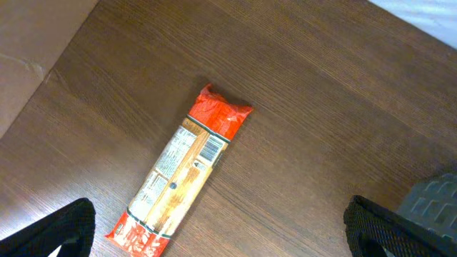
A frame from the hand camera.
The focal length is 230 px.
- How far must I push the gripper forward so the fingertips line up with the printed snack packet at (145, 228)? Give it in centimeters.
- roughly 18.2cm
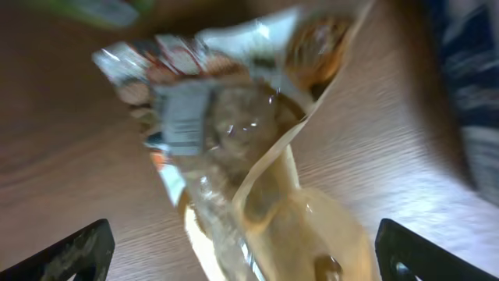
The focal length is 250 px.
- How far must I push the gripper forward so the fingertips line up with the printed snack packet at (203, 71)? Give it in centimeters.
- roughly 5.6cm
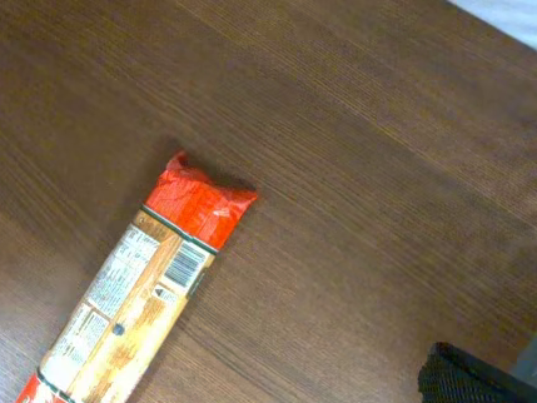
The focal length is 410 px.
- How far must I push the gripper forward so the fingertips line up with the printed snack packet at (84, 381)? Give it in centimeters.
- roughly 19.0cm
